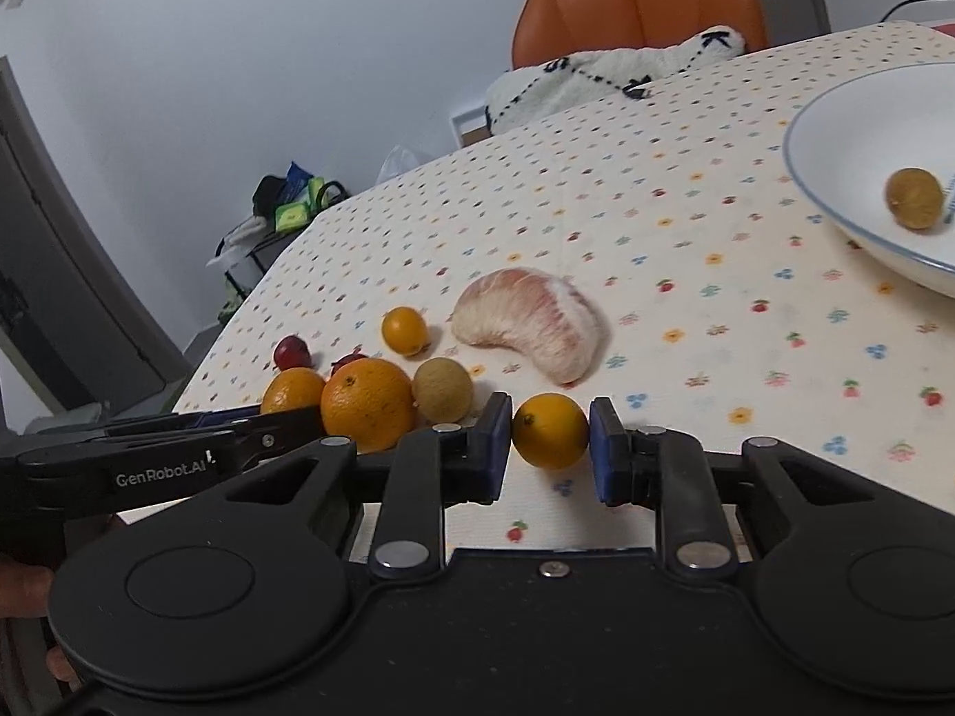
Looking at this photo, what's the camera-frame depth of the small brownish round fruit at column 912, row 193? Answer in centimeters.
Approximately 17.1 cm.
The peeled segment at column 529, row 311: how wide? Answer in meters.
Somewhere near 0.037 m.
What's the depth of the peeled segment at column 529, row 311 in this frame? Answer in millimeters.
I'd estimate 224 mm.
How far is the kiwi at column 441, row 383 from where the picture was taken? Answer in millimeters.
Maybe 203 mm.
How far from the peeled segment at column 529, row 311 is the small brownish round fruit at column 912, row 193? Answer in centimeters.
Close to 17.2 cm.
